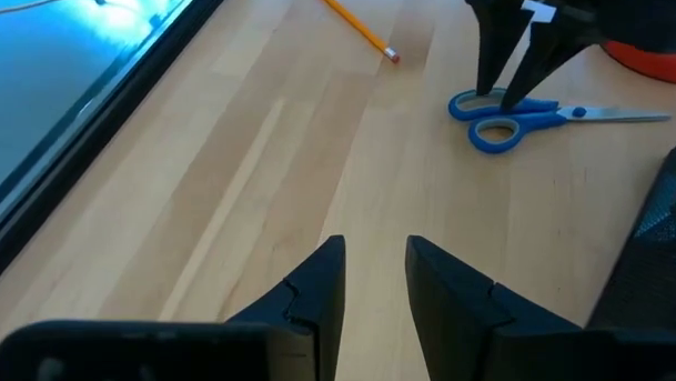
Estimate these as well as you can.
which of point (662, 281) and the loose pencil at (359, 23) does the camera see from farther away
loose pencil at (359, 23)
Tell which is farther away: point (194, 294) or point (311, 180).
point (311, 180)
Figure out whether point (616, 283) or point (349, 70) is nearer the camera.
point (616, 283)
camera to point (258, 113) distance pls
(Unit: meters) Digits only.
0.369
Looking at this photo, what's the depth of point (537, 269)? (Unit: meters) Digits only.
0.262
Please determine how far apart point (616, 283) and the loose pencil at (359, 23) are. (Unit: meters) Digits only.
0.363
